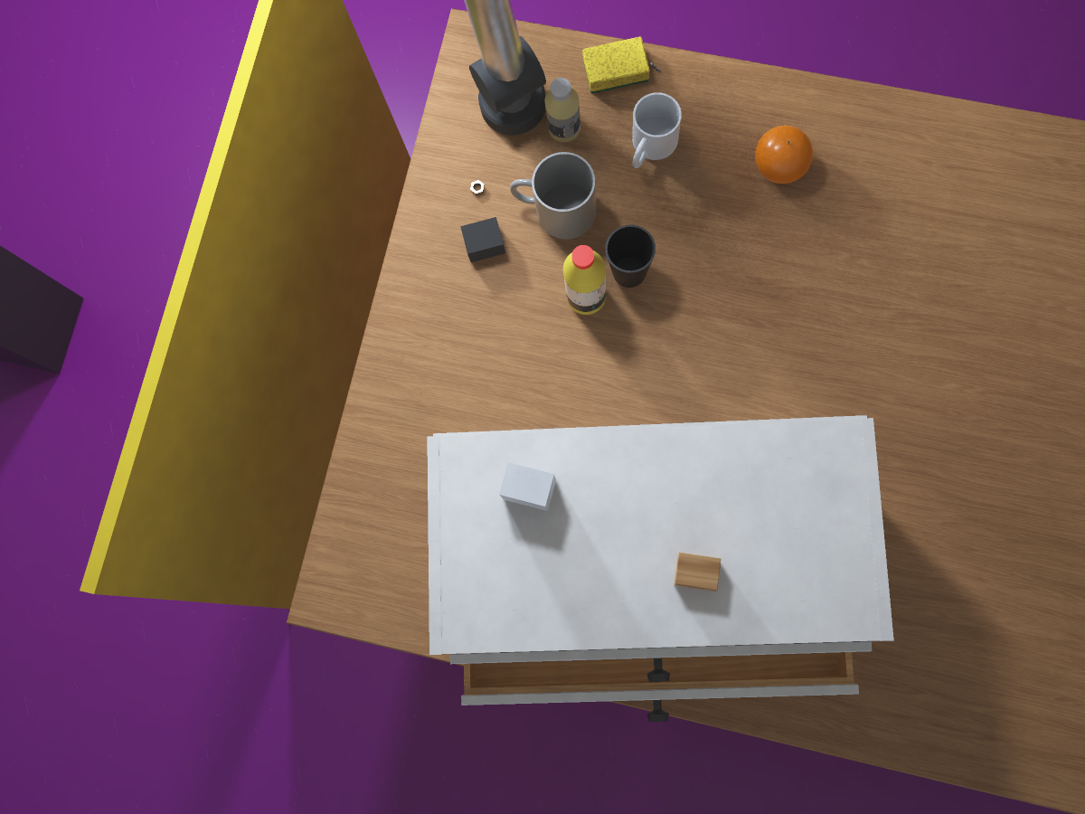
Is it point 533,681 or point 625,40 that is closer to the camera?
point 533,681

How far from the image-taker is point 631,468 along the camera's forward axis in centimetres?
132.1

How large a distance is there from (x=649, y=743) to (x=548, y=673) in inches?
34.70

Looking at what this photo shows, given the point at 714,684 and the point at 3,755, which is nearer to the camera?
the point at 714,684

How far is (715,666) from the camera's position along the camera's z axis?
144.4 cm

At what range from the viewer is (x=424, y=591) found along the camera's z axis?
159.6 cm

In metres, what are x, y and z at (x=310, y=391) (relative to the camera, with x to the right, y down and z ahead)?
(-0.442, -0.030, 2.125)

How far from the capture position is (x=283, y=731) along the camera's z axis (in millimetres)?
2297

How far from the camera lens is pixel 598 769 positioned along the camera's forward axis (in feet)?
7.357

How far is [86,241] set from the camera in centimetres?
254.3

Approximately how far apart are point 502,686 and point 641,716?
2.965ft

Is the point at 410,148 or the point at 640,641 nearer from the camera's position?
the point at 640,641

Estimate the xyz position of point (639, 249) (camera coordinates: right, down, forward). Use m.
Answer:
(0.143, -0.232, 1.635)

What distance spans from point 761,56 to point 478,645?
1.732 meters

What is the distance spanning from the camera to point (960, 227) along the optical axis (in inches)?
65.06

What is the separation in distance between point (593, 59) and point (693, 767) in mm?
1378

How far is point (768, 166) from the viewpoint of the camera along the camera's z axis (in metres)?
1.630
